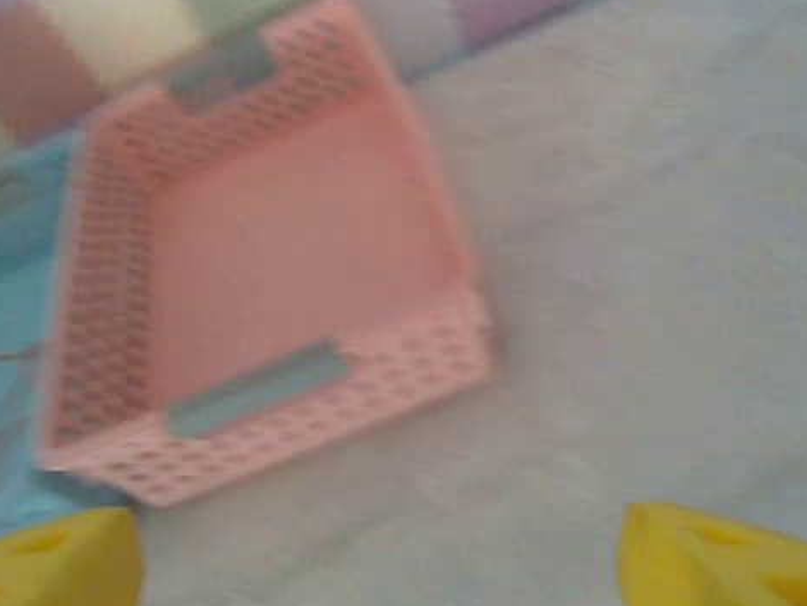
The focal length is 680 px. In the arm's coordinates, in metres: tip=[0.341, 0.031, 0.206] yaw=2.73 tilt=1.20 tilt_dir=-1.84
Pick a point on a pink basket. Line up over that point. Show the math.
Pink basket: at (265, 236)
Going straight down, the gripper lands: below the image
Error right in the image ≈ -0.146 m
Error up in the image ≈ 0.292 m
Image right, in the arm's axes = (cos(yaw), sin(yaw)) = (cos(2.73), sin(2.73)) = (-0.916, 0.400)
Image up, in the arm's axes = (-sin(yaw), cos(yaw)) = (-0.400, -0.916)
Move = error right · image right + error up · image up = -0.146 · (-0.916, 0.400) + 0.292 · (-0.400, -0.916) = (0.017, -0.326) m
Goal = tip + move = (0.341, 0.031) + (0.017, -0.326) = (0.358, -0.295) m
Distance to move = √(0.017² + (-0.326)²) = 0.326 m
Lined up before the move (within 0.02 m)? 0.326 ≥ 0.02, so no
